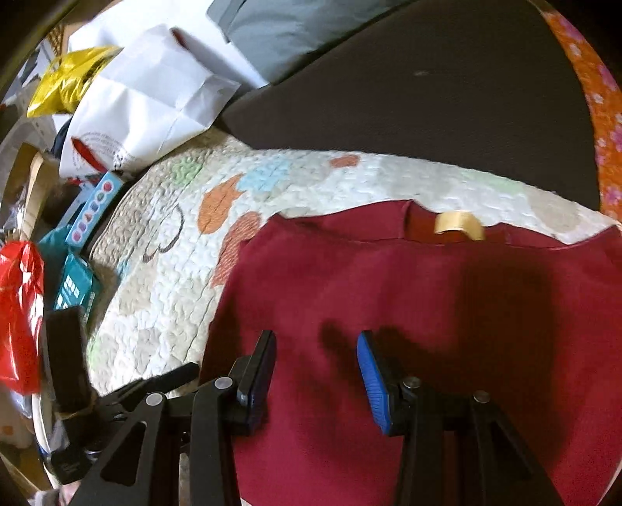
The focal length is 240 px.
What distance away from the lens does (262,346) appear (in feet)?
0.342

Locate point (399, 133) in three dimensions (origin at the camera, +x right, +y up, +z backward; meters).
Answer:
(0.107, 0.176, -0.243)

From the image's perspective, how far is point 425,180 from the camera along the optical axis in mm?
215

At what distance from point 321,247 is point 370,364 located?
10.0cm

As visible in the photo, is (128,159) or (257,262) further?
(128,159)

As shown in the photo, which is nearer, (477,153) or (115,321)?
(477,153)

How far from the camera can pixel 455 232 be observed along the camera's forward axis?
15.0cm

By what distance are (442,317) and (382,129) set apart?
0.248 metres

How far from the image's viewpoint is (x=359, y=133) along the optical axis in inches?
10.86

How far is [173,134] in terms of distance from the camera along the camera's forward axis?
36.3 cm

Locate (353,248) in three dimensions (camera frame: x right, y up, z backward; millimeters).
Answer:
(29, 20, -169)

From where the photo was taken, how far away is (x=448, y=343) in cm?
11.1

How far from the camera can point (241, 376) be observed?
84 mm

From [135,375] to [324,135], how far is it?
0.431 m

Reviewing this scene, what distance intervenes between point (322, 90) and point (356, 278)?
26.7 cm

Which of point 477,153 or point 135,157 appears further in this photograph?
point 135,157

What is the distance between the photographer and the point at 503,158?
0.180m

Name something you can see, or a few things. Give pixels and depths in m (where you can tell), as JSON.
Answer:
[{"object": "dark brown panel", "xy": [427, 97], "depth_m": 0.185}, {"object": "teal boxes", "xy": [74, 284]}, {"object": "dark red garment", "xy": [407, 311], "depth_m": 0.129}, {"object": "white paper bag", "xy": [148, 101], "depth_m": 0.293}, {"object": "orange floral cloth", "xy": [598, 117]}]
